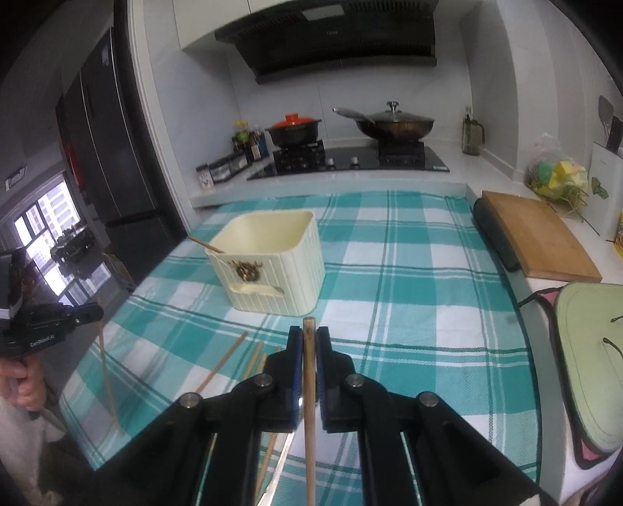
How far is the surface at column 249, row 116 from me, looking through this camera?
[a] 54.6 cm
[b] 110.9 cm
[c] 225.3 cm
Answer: [b]
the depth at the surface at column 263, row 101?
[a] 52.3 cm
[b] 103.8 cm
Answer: [b]
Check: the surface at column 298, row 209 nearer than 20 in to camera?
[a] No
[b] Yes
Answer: [a]
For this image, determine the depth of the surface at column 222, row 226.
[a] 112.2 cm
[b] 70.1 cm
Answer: [b]
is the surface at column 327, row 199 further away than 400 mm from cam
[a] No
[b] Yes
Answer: [b]
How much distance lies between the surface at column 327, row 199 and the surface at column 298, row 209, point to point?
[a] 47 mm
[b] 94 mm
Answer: [b]
